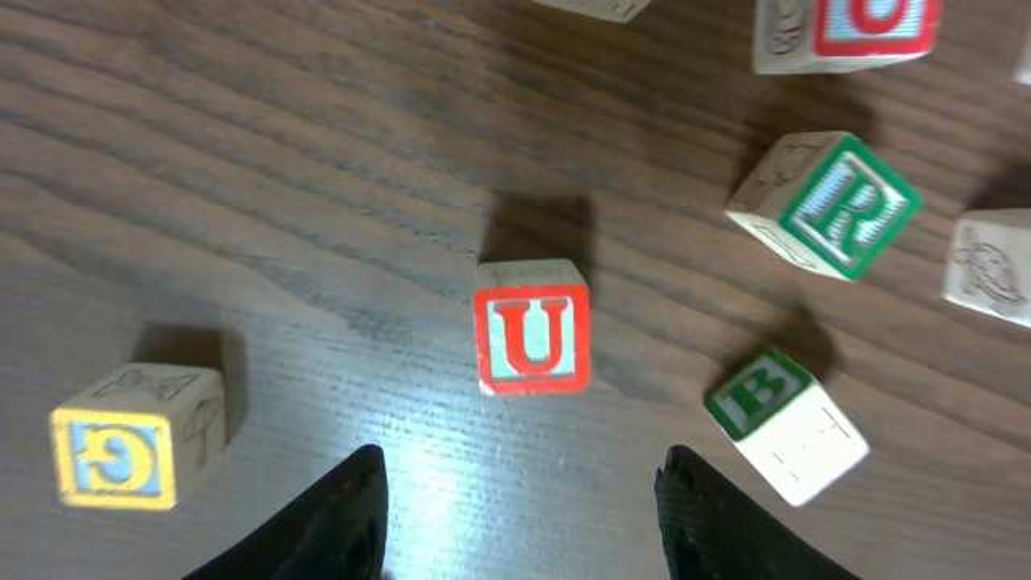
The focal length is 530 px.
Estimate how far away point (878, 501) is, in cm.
19.2
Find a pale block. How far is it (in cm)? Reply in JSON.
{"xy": [989, 252], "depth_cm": 15.5}
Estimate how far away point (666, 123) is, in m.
0.154
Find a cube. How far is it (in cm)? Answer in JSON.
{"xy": [532, 298], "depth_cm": 13.3}
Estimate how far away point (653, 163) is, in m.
0.157
